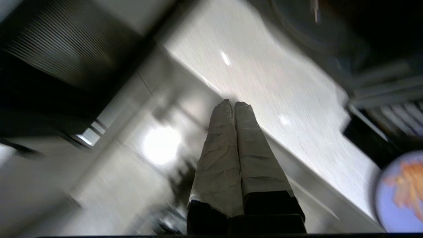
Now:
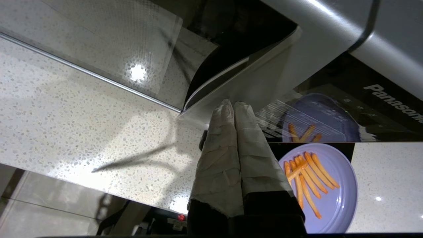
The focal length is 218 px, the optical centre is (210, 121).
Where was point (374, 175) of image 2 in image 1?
out of view
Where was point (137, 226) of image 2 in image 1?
hidden
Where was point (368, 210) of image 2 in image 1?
out of view
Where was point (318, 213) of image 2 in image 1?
out of view
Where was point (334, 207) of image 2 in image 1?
out of view
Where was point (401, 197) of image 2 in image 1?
out of view
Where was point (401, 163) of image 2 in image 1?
out of view
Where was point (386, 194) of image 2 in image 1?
out of view
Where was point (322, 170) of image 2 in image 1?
out of view
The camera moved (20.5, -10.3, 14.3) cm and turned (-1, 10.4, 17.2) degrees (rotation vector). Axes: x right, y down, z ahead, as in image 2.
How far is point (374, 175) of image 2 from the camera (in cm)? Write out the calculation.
In image 1: out of view, so can't triangulate
Estimated depth ~ 47.7 cm
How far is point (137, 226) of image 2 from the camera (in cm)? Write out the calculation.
In image 1: hidden, so can't triangulate
Estimated depth ~ 88.1 cm
